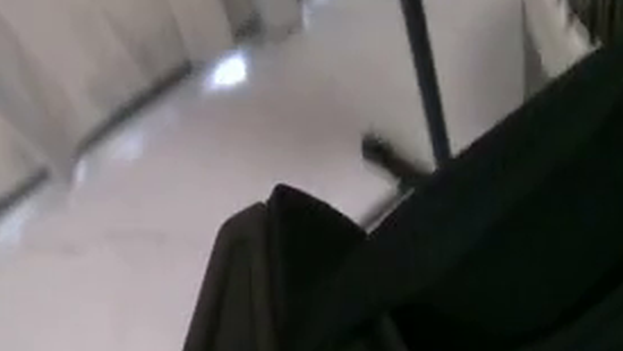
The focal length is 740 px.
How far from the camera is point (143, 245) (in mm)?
1294

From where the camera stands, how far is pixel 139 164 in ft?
4.71

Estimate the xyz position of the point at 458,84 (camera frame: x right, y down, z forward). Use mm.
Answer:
(256, -158, 1373)

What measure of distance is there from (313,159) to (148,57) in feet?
1.42

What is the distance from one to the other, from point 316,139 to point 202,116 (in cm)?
25.9

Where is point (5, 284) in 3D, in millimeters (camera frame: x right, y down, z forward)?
(-582, 205, 1322)

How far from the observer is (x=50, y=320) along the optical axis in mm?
1242

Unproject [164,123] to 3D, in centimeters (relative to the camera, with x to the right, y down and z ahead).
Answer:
(-30.3, -10.6, 149.1)

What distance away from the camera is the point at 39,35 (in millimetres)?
1353

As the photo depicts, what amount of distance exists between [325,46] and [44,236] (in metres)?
0.67

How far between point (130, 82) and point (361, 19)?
0.48m

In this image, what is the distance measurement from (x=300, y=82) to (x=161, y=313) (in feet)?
1.76

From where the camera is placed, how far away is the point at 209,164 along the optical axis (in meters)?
1.38

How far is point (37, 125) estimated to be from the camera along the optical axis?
4.538ft

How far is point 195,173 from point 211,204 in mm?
92

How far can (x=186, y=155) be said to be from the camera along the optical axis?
4.637 feet

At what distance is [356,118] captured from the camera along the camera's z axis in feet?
4.46

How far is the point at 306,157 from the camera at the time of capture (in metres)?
1.33
